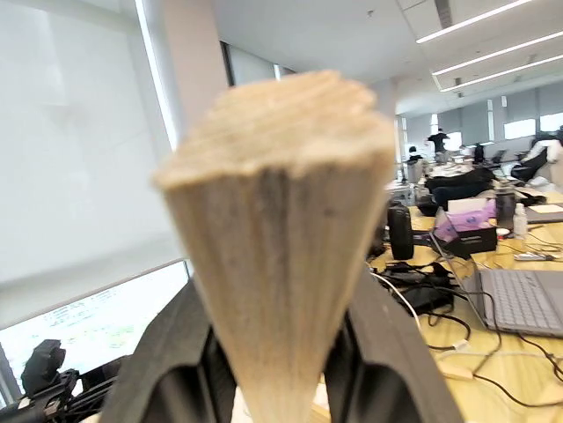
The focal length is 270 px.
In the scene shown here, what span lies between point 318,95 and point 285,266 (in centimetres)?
3.5

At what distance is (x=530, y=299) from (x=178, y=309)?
0.86 meters

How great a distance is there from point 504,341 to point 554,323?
11.0 centimetres

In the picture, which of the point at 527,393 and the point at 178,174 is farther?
the point at 527,393

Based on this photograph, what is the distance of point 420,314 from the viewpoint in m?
0.69

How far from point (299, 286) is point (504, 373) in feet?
2.03

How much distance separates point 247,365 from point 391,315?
0.04 metres

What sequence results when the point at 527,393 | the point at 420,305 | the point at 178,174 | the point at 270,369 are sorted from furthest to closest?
the point at 420,305
the point at 527,393
the point at 270,369
the point at 178,174

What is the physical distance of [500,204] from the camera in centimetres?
112.4

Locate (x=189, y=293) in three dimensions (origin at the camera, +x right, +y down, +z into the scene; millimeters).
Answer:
(-23, 17, 68)

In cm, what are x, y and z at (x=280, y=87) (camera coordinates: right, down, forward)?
(0.0, -3.0, 5.7)

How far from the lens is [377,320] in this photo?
61 millimetres

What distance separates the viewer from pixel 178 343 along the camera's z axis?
0.184ft

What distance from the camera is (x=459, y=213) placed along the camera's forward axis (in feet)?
3.33

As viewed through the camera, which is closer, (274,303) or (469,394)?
(274,303)

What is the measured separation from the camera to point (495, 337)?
0.56m

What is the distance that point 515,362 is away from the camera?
0.48 m

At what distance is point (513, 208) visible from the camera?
1.11m

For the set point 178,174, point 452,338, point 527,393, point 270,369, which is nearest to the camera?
point 178,174

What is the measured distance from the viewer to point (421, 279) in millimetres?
808

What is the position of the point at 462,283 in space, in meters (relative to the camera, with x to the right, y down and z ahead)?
(0.532, 0.165, 0.786)

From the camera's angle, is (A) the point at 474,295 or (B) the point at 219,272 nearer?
(B) the point at 219,272
